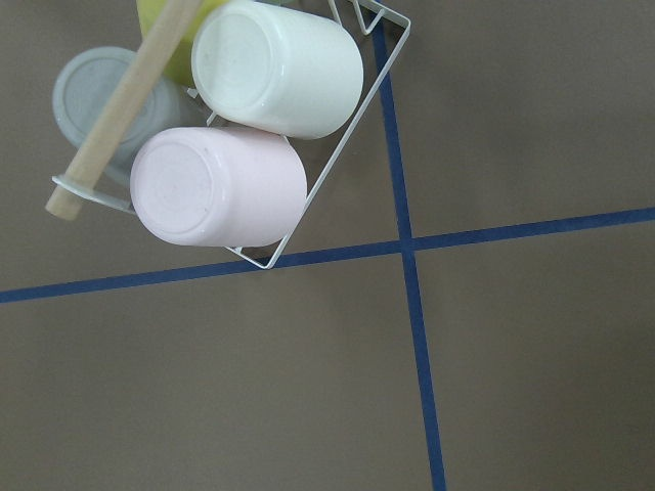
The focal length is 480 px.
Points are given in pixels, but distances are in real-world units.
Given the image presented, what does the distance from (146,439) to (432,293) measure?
0.846ft

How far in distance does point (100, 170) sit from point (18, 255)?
0.800 ft

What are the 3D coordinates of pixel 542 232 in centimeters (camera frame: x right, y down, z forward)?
(16.3, -1.2, 36.2)

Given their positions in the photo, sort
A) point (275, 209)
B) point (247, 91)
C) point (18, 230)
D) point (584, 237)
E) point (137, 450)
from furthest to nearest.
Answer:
point (18, 230), point (137, 450), point (584, 237), point (275, 209), point (247, 91)

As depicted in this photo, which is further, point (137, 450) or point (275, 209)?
point (137, 450)

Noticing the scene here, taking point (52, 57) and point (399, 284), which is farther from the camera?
point (52, 57)

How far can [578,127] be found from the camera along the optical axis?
14.36 inches

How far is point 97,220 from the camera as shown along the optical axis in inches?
15.88

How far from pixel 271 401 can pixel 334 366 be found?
5.7cm

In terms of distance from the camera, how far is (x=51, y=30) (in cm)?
42.0

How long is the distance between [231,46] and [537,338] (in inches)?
11.46

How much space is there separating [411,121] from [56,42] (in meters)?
0.319

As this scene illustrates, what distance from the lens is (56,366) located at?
1.306 feet

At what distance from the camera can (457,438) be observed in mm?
359

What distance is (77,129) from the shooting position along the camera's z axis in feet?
0.776

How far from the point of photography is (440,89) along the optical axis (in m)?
0.378

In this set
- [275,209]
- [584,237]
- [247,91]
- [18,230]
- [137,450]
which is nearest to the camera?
[247,91]

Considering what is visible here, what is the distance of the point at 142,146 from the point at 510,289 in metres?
0.275

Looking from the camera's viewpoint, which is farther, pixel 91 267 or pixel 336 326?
pixel 91 267

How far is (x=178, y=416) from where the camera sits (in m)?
0.384

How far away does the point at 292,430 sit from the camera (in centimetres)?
37.3

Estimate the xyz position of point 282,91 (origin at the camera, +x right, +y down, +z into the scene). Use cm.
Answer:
(-2.3, -8.0, 24.2)

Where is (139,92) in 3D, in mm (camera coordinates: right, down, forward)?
(-90, -75, 228)
